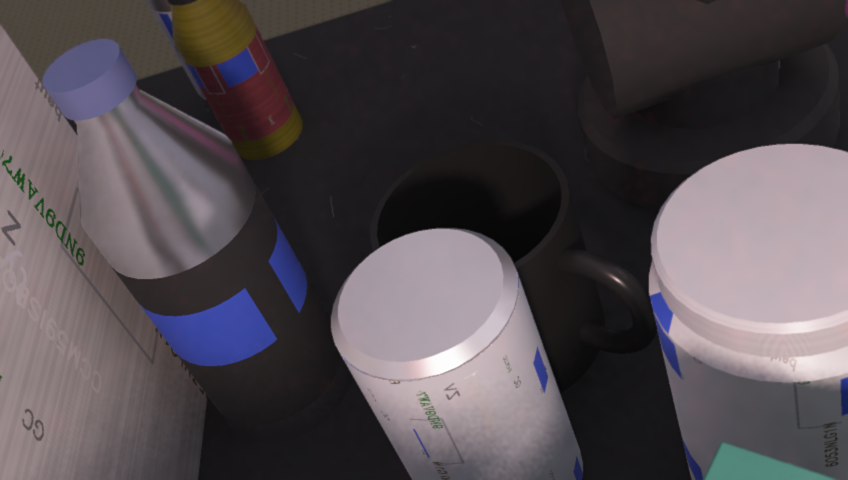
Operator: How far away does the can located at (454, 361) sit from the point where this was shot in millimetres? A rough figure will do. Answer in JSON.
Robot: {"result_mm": 333}
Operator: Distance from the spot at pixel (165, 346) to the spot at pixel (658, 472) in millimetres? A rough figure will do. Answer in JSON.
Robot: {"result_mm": 227}
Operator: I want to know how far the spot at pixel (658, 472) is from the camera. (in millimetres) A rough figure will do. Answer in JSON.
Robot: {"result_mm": 420}
